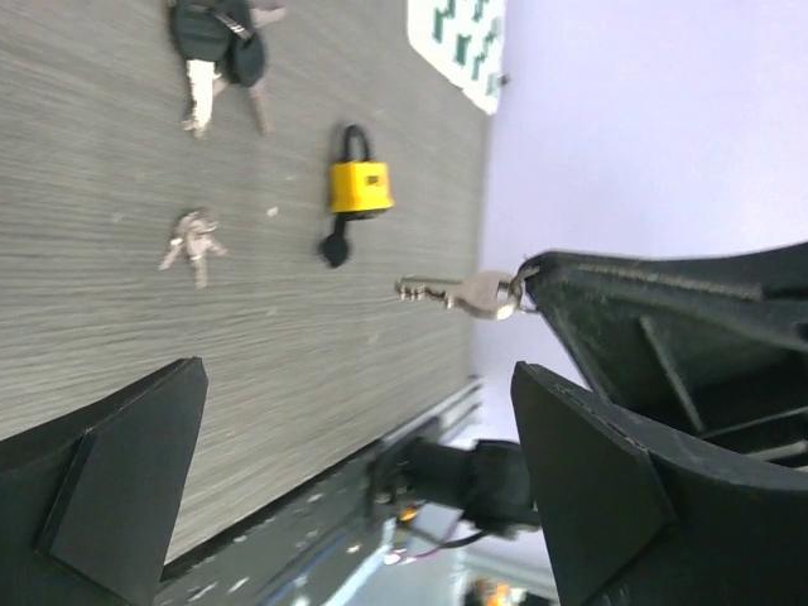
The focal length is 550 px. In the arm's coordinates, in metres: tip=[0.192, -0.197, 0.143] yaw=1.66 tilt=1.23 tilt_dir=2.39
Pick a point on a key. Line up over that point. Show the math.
Key: at (486, 296)
Where the gripper would land: (32, 324)
Error right in the image ≈ 0.038 m
Error up in the image ≈ 0.017 m
Image right, in the arm's axes = (cos(yaw), sin(yaw)) = (cos(1.66), sin(1.66)) = (-0.089, 0.996)
Image up, in the arm's axes = (-sin(yaw), cos(yaw)) = (-0.996, -0.089)
Move = error right * image right + error up * image up = 0.038 * (-0.089, 0.996) + 0.017 * (-0.996, -0.089) = (-0.020, 0.036) m
Target = tip + move = (0.192, -0.197) + (-0.020, 0.036) = (0.172, -0.161) m
Distance to move = sqrt((-0.020)^2 + 0.036^2) = 0.041 m
Lined up before moving (within 0.02 m)? 0.041 >= 0.02, so no
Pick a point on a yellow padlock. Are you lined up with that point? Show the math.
Yellow padlock: at (360, 202)
Where the gripper would land: (32, 324)
Error right in the image ≈ 0.226 m
Error up in the image ≈ 0.044 m
Image right, in the arm's axes = (cos(yaw), sin(yaw)) = (cos(1.66), sin(1.66)) = (-0.089, 0.996)
Image up, in the arm's axes = (-sin(yaw), cos(yaw)) = (-0.996, -0.089)
Move = error right * image right + error up * image up = 0.226 * (-0.089, 0.996) + 0.044 * (-0.996, -0.089) = (-0.064, 0.221) m
Target = tip + move = (0.192, -0.197) + (-0.064, 0.221) = (0.128, 0.024) m
Distance to move = sqrt((-0.064)^2 + 0.221^2) = 0.230 m
Lined up (within 0.02 m)? 0.230 >= 0.02, so no
